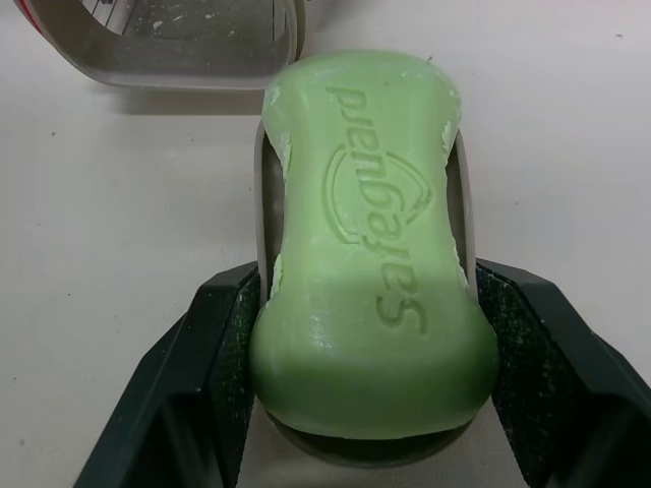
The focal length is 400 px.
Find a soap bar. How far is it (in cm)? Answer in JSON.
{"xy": [366, 254], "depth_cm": 7.5}
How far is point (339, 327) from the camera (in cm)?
7.0
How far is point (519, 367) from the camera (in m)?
0.072
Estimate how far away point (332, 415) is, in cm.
6.9
